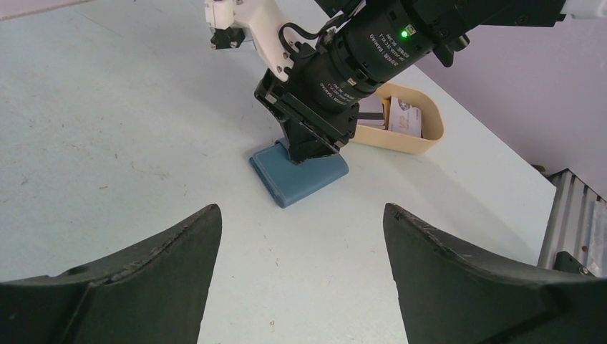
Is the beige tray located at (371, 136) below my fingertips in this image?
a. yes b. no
b
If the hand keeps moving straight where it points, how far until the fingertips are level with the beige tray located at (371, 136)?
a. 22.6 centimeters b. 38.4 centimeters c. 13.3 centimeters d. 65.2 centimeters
a
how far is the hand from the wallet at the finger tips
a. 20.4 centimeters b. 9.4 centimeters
a
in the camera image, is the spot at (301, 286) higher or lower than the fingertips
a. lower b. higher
a
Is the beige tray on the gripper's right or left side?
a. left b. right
b
